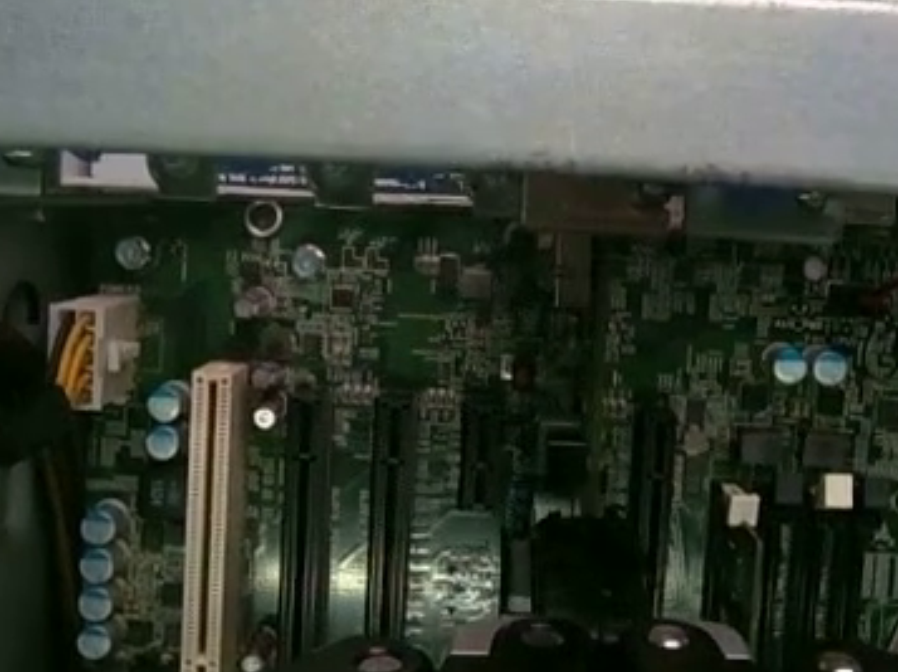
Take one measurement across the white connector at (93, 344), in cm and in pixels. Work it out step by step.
Physical span ≈ 2.5 cm
Edge pixels: (93, 295), (93, 411)
Span in pixels = 411 − 295 = 116 px
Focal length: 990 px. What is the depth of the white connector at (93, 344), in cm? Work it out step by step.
Depth = focal length × physical span / span in pixels = 990 × 2.5 / 116 = 21.3 cm
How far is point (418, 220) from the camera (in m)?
0.23
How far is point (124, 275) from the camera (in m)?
0.23
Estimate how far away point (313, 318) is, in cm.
23.5
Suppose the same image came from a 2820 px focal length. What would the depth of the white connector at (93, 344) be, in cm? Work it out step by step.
Depth = focal length × physical span / span in pixels = 2820 × 2.5 / 116 = 60.8 cm
